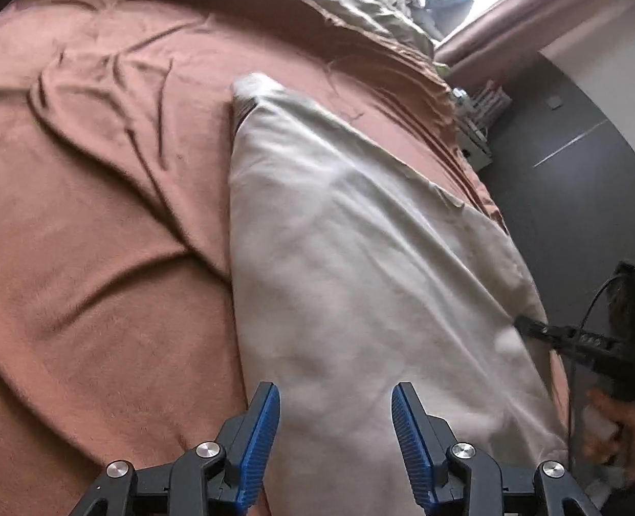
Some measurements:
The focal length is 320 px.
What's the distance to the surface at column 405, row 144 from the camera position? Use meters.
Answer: about 0.492 meters
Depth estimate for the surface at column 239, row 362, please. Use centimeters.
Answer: about 15.4 centimeters
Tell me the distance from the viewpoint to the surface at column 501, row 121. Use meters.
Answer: about 1.428 meters
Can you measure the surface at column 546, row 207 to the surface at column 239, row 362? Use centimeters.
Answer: about 159.2 centimeters
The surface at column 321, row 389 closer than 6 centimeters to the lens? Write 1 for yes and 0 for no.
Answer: 0
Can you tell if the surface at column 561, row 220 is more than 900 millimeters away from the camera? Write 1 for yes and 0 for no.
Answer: 1
